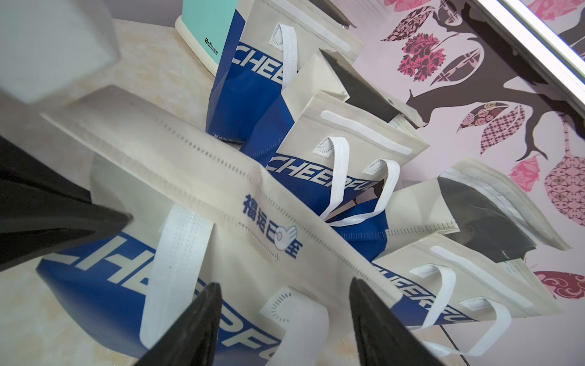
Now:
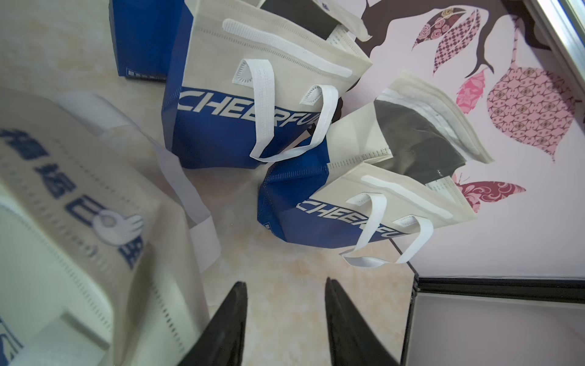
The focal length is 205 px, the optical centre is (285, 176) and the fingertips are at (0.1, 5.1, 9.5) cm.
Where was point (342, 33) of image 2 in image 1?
[402, 120]
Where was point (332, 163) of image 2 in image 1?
[391, 230]
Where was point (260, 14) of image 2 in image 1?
[348, 107]
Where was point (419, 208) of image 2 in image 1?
[492, 290]
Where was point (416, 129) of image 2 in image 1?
[475, 206]
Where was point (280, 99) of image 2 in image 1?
[347, 168]
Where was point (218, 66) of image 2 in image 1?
[306, 140]
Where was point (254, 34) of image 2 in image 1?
[341, 120]
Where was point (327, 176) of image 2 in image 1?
[385, 243]
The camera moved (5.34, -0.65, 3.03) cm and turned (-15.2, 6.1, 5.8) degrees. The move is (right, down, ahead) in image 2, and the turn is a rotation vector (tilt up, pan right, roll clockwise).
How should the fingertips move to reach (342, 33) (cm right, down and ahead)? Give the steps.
In image 1: (402, 120)
Lens distortion: small
With the camera's turn undone = (402, 120) rotated by (15.2, -6.1, -5.8) degrees = (377, 49)
Shift in x = 377 − 342 = 35 px
Pixels from centre = 377 − 285 = 92 px
Depth = (focal length × move right − pixels from centre × move ahead) / shift = (205 × 5.34 − 92 × 3.03) / 35 = (1094.7 − 278.76) / 35 = 815.94 / 35 = 23.3 cm
Right of the camera ≈ 6.5 cm
Down from the camera ≈ -15.1 cm
From the fingertips = (right, down, depth) − fingertips = (6.5, -15.1, 23.3) − (0.1, 5.1, 9.5) = (6.4, -20.2, 13.8) cm
Between the fingers? no
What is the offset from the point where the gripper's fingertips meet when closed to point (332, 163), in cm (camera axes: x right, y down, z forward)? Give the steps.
In image 1: (391, 230)
Lens distortion: small
With the camera's turn undone = (391, 230) rotated by (15.2, -6.1, -5.8) degrees = (364, 164)
Shift in x = 364 − 332 = 32 px
Pixels from centre = 364 − 285 = 79 px
Depth = (focal length × move right − pixels from centre × move ahead) / shift = (205 × 5.34 − 79 × 3.03) / 32 = (1094.7 − 239.37) / 32 = 855.33 / 32 = 26.7 cm
Right of the camera ≈ 6.2 cm
Down from the camera ≈ -1.5 cm
From the fingertips = (right, down, depth) − fingertips = (6.2, -1.5, 26.7) − (0.1, 5.1, 9.5) = (6.1, -6.6, 17.2) cm
Between the fingers? no
